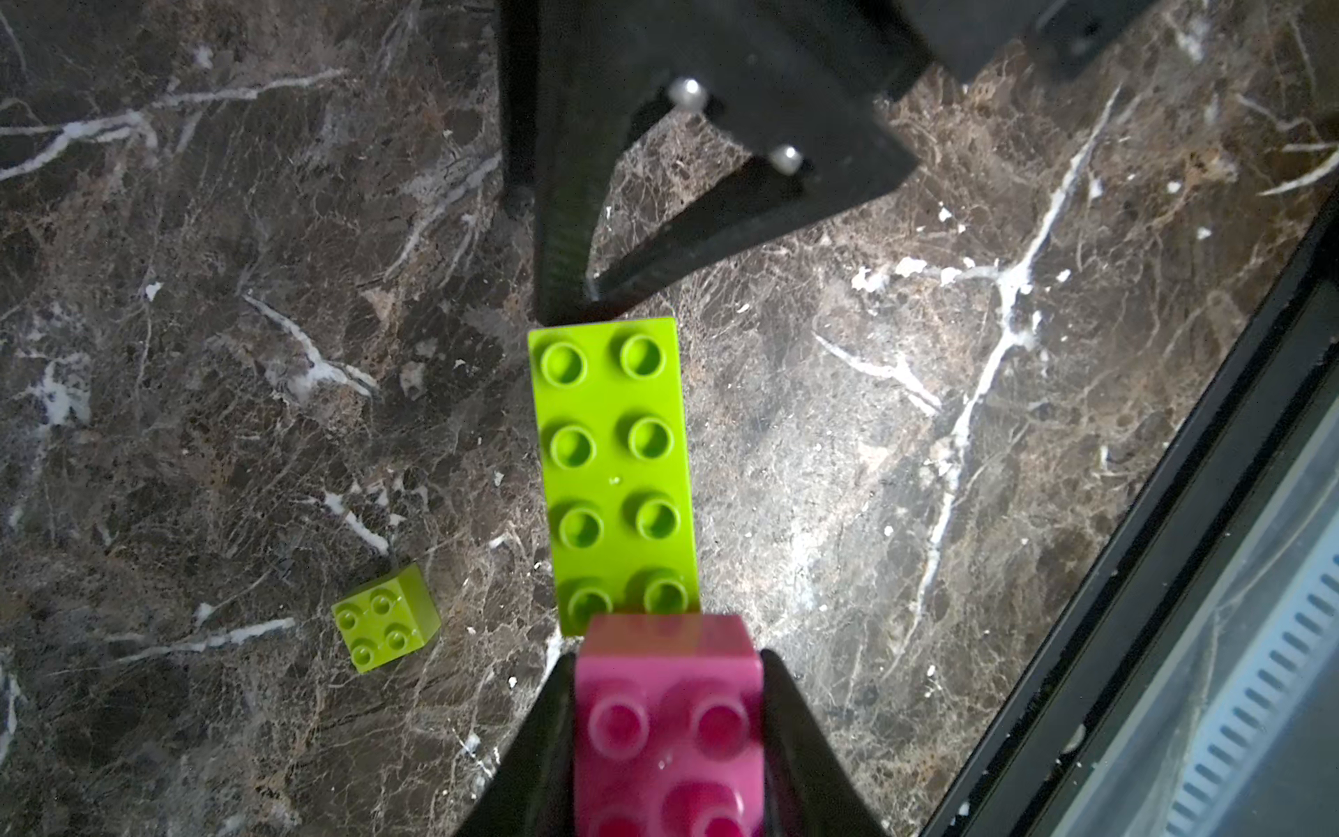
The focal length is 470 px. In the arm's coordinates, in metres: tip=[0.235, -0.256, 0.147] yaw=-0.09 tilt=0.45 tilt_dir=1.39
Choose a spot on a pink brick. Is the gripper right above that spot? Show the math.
Pink brick: pixel (667, 672)
Spot straight below the gripper: (658, 672)
Gap right in the picture ~ 0.001 m
Gap up in the picture ~ 0.012 m
Picture right, in the arm's axes = (cos(yaw), sin(yaw)) = (cos(-0.09), sin(-0.09)) = (0.996, -0.090)
Picture up, in the arm's axes = (-sin(yaw), cos(yaw)) = (0.090, 0.996)
Move = gap right * picture right + gap up * picture up = 0.001 * (0.996, -0.090) + 0.012 * (0.090, 0.996) = (0.002, 0.012) m
New position = tip + move = (0.235, -0.256) + (0.002, 0.012) = (0.237, -0.244) m
Length of the move = sqrt(0.002**2 + 0.012**2) = 0.012 m
Lined up (within 0.02 m)? 0.012 < 0.02, so yes
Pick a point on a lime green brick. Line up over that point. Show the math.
Lime green brick: pixel (607, 381)
Spot straight below the gripper: (658, 672)
Gap right in the picture ~ -0.010 m
Gap up in the picture ~ 0.055 m
Picture right, in the arm's axes = (cos(yaw), sin(yaw)) = (cos(-0.09), sin(-0.09)) = (0.996, -0.090)
Picture up, in the arm's axes = (-sin(yaw), cos(yaw)) = (0.090, 0.996)
Move = gap right * picture right + gap up * picture up = -0.010 * (0.996, -0.090) + 0.055 * (0.090, 0.996) = (-0.005, 0.056) m
New position = tip + move = (0.235, -0.256) + (-0.005, 0.056) = (0.230, -0.200) m
Length of the move = sqrt((-0.005)**2 + 0.056**2) = 0.056 m
Already lined up (within 0.02 m)? 0.056 >= 0.02, so no
